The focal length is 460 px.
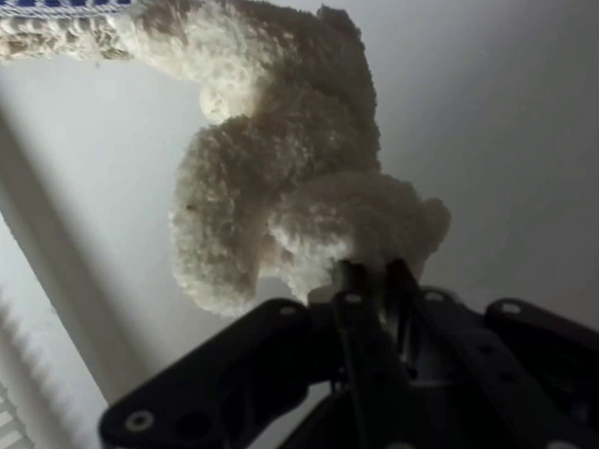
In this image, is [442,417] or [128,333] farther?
[128,333]

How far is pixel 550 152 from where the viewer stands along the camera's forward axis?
526mm

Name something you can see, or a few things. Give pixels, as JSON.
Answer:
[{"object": "white plush bear", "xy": [307, 125]}]

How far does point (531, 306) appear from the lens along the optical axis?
0.125 m

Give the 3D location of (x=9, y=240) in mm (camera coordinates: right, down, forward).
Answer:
(-366, 20, 563)

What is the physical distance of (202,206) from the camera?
0.547ft

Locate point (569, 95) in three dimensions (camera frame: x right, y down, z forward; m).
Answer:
(0.298, -0.142, 0.520)

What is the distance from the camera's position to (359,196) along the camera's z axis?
0.163 metres

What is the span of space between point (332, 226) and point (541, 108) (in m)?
0.469

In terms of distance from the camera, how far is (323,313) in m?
0.129

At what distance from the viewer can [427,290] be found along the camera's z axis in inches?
5.22

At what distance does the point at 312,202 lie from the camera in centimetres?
16.3

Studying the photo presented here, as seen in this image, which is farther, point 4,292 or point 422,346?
point 4,292

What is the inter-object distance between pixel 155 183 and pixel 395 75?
1.071 ft

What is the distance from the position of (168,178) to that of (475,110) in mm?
381

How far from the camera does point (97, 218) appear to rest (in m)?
0.590

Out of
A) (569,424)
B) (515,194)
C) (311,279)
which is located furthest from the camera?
(515,194)

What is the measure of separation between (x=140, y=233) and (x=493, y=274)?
0.436m
